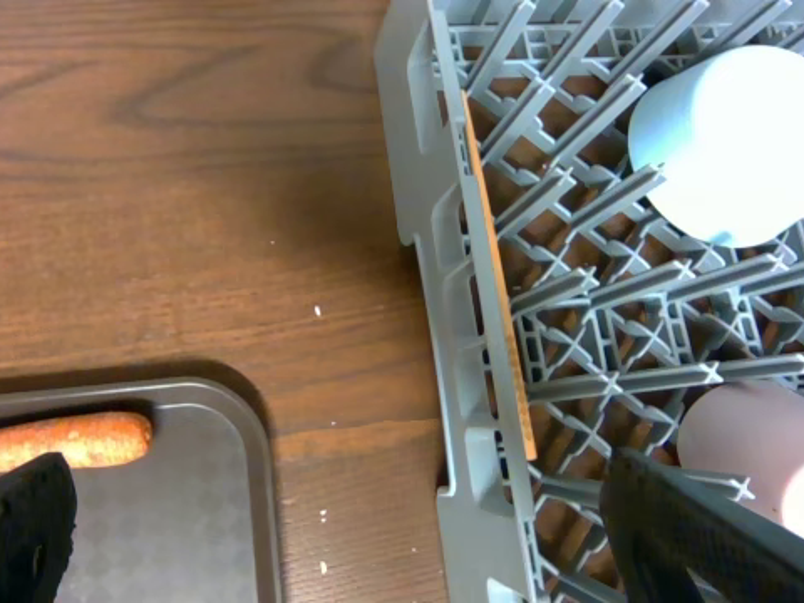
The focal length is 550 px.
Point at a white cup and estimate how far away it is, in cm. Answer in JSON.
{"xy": [744, 124], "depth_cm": 28.7}
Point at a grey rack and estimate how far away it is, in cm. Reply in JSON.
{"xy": [659, 315], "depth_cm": 34.6}
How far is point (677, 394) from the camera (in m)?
0.338
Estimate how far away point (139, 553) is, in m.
0.301
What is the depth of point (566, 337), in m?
0.328
